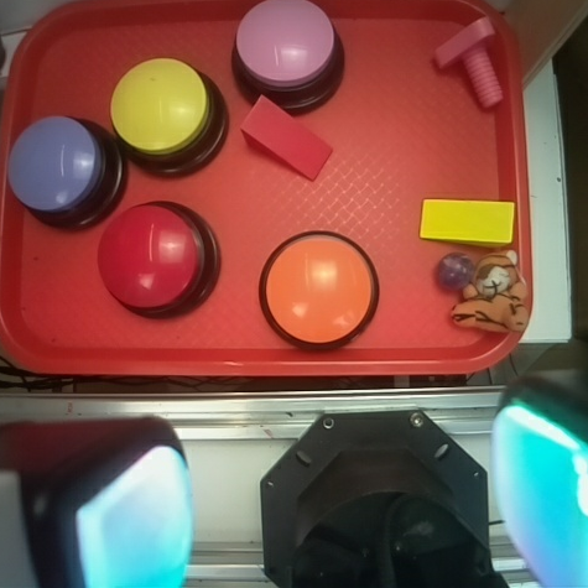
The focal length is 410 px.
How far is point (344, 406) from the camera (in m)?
0.292
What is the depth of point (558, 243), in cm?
32.1
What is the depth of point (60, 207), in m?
0.286
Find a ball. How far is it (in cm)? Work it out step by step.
Position in the image: (457, 270)
Edge pixels: (454, 253), (454, 291)
Span in the image = 291 - 253 = 38 px
Real span: about 2.8 cm
Distance from the camera = focal length * real span / span in the image = 410 * 2.8 / 38 = 30.2 cm
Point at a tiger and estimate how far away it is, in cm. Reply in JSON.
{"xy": [494, 295], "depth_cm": 28.9}
